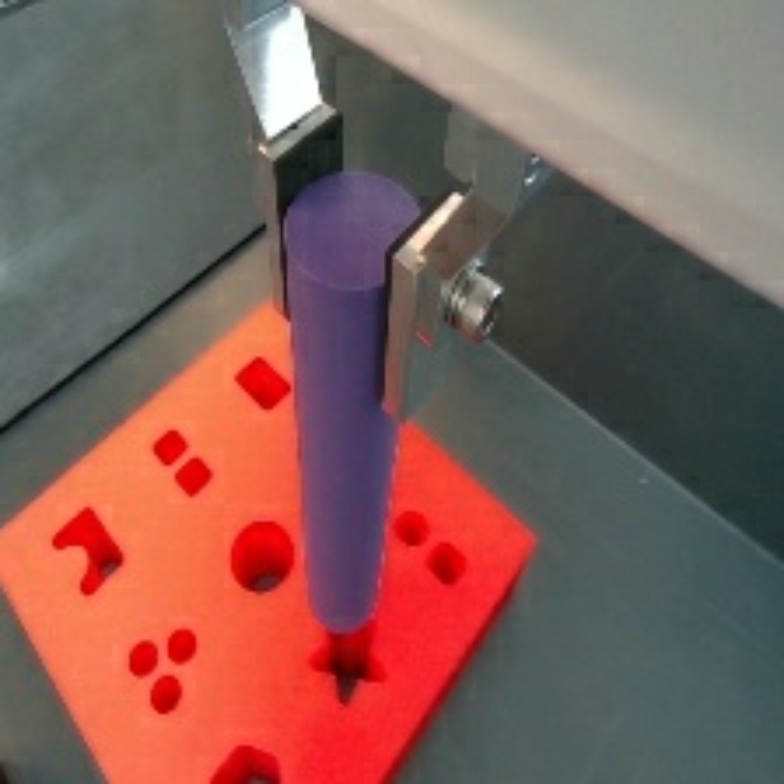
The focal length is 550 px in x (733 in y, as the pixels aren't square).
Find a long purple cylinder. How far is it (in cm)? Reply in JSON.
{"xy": [341, 232], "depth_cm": 12.2}
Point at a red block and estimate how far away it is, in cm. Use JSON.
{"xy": [159, 582], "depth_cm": 29.8}
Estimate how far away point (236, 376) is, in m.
0.370
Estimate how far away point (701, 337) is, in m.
0.337
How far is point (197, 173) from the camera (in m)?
0.494
